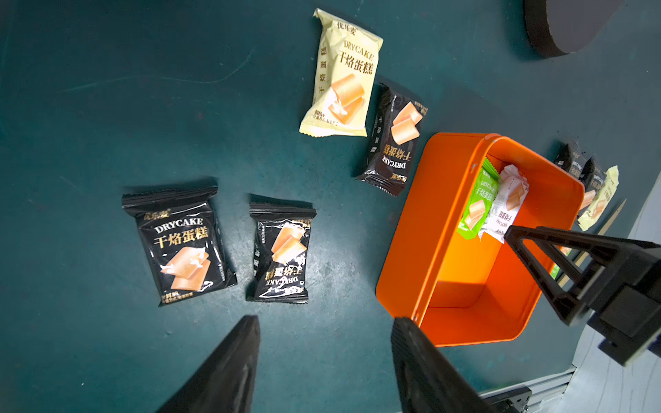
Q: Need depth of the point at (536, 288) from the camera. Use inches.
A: 10.6
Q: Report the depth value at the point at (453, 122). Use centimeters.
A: 23.0
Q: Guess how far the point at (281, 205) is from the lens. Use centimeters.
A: 18.1
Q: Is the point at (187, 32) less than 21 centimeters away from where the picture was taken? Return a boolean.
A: True
